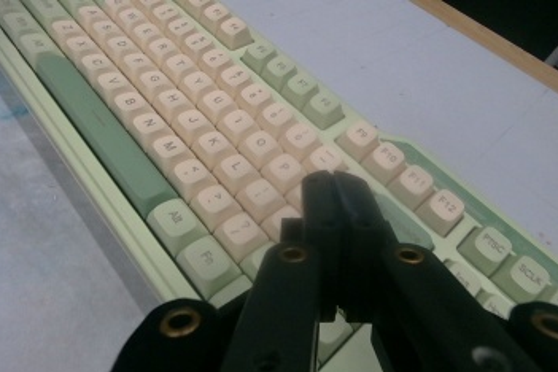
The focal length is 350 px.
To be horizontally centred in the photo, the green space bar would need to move right.
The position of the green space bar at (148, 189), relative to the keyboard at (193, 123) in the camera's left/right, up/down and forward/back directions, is 1.2 cm to the left, 3.4 cm down and 2.5 cm back.
